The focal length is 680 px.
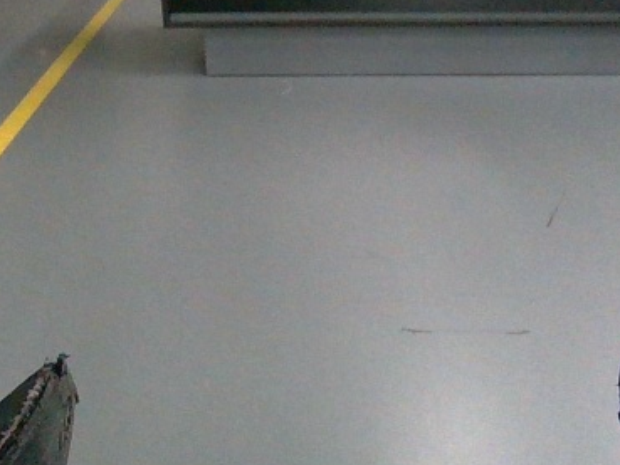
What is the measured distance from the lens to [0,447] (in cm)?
7.8

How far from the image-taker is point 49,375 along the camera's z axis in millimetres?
92

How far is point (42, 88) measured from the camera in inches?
68.80

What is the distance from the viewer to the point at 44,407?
3.46 inches
